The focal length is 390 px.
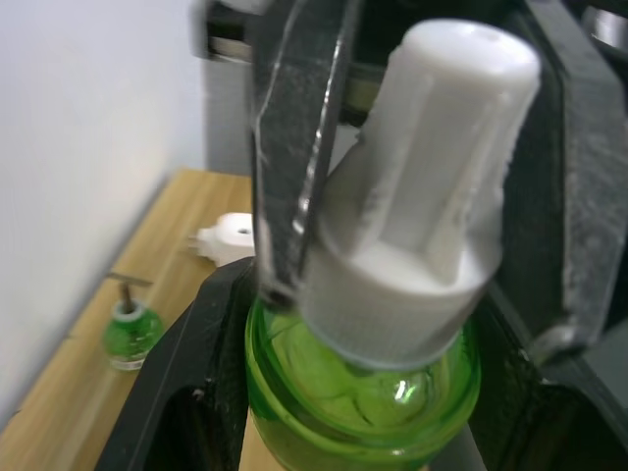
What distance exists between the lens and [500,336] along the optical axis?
2.48 inches

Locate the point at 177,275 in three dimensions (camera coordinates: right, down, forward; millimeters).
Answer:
(-135, 41, 382)

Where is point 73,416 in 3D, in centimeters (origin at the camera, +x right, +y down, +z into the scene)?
(-16.9, 12.8, 26.8)

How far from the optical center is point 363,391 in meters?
0.061

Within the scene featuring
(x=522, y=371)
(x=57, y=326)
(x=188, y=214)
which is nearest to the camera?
(x=522, y=371)

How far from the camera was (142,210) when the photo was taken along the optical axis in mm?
423

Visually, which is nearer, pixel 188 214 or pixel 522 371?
pixel 522 371

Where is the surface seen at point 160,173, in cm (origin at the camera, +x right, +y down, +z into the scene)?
(-18.3, -7.3, 46.2)

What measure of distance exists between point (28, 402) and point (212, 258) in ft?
0.625

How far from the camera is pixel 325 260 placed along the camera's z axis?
5.7 cm

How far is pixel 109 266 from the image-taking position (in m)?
0.362

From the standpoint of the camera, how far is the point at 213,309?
2.65 inches

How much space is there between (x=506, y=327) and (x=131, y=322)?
0.967 ft

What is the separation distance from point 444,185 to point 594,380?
0.039 m

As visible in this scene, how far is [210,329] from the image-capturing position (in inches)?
2.52

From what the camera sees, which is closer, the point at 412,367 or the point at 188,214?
the point at 412,367

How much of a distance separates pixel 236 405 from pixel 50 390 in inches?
11.62

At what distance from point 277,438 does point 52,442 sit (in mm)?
272

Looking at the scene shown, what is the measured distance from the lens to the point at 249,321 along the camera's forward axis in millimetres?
69

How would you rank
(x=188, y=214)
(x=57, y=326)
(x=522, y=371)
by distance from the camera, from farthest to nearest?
(x=188, y=214) > (x=57, y=326) > (x=522, y=371)

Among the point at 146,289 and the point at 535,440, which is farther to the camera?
the point at 146,289

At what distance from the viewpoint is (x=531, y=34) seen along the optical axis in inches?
2.47
